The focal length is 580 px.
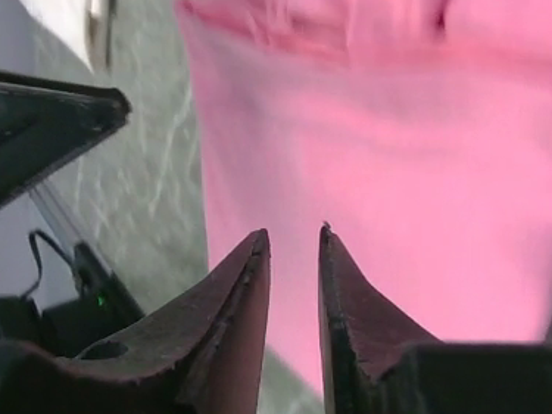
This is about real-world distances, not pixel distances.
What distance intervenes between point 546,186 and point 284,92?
137 millimetres

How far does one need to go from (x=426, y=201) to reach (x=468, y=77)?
0.180 ft

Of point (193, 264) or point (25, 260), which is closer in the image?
point (193, 264)

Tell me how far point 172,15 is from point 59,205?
0.410 meters

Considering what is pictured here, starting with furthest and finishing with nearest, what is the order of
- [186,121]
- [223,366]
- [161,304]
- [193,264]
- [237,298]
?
[161,304]
[193,264]
[186,121]
[237,298]
[223,366]

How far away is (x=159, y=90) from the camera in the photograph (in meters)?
0.425

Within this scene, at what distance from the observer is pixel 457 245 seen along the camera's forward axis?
220mm

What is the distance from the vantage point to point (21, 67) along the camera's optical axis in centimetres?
71.7

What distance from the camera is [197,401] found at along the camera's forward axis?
2.46 inches

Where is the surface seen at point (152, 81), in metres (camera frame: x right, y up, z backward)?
(-0.091, 0.093, -0.431)

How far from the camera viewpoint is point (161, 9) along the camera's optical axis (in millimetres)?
394

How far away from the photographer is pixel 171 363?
0.068m

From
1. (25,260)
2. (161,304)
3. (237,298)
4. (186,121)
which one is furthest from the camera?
(25,260)

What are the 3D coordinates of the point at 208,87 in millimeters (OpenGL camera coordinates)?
(-38, 68, -331)

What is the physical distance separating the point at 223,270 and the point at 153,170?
0.363 metres

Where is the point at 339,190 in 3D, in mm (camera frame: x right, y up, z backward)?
(30, 8, -269)

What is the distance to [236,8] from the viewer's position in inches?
11.43

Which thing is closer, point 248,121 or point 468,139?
point 468,139

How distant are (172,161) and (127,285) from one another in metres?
0.203

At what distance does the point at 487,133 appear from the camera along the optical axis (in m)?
0.193

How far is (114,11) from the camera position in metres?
0.458

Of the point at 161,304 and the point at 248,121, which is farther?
the point at 161,304

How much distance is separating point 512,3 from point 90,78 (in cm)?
44.2
